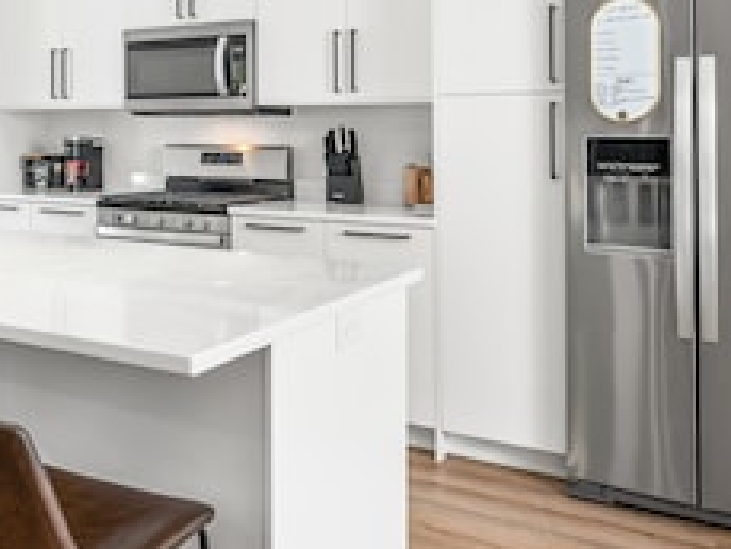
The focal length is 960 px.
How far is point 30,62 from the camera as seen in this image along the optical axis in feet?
16.1

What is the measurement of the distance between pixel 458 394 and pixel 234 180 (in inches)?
67.1

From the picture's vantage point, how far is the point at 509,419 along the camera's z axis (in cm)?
368

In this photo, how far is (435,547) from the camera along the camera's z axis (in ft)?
10.1

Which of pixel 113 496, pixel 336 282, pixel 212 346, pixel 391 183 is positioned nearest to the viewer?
pixel 212 346

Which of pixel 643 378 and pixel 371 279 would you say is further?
pixel 643 378

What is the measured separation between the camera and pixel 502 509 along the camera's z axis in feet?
11.1

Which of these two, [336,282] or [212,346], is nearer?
[212,346]

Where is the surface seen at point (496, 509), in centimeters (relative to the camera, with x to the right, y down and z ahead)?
(40, 76, 338)

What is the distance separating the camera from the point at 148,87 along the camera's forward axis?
4.54 metres

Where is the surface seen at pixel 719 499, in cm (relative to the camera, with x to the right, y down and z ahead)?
(106, 68, 328)

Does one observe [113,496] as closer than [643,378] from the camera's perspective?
Yes

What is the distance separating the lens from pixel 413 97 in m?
4.00

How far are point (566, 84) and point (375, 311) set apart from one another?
1.57m

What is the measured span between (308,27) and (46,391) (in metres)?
2.66

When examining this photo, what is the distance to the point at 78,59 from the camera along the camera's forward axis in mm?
4782

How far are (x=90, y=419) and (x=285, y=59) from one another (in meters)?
2.69

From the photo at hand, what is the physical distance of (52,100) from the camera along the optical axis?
4.89 metres

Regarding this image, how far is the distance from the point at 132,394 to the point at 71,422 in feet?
0.60

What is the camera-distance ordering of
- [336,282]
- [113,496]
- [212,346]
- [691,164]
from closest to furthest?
1. [212,346]
2. [113,496]
3. [336,282]
4. [691,164]

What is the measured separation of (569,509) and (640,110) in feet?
4.38

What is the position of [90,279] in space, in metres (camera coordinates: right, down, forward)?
(-0.60, 0.01, 2.01)

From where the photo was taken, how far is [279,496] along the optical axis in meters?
1.72
